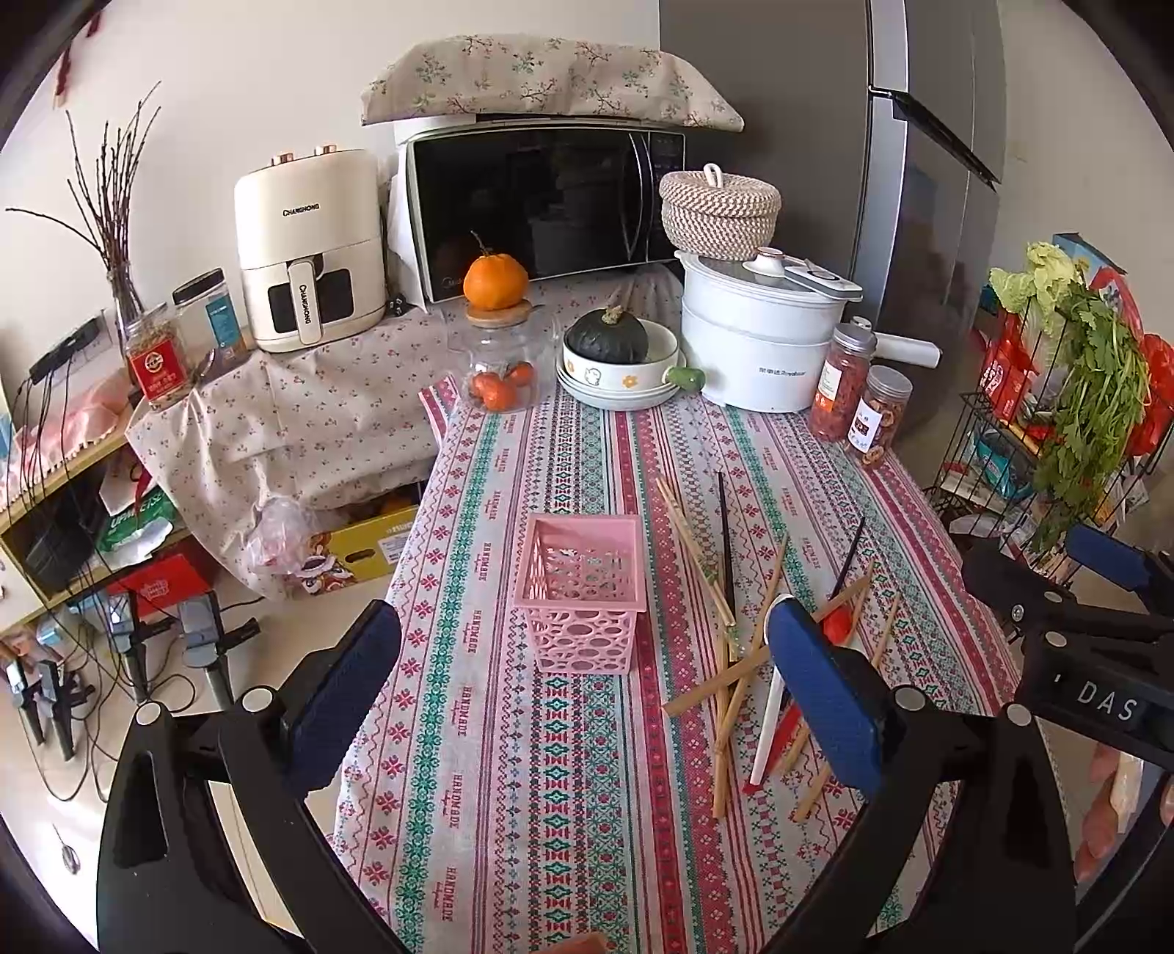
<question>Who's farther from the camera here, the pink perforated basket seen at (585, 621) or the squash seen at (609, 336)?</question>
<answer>Probably the squash.</answer>
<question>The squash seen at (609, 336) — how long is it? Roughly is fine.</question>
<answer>Estimated 104 millimeters.</answer>
